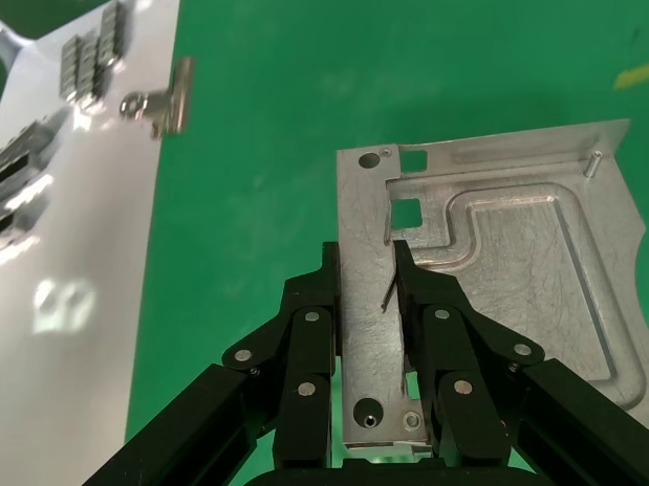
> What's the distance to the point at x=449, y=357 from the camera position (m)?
0.100 meters.
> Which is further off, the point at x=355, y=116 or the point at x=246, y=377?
The point at x=355, y=116.
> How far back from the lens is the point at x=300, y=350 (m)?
0.106 meters.
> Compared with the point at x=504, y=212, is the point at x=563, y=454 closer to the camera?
Yes.
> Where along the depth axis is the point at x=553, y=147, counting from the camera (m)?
0.185 meters.
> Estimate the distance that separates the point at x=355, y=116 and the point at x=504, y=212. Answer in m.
0.133 meters.
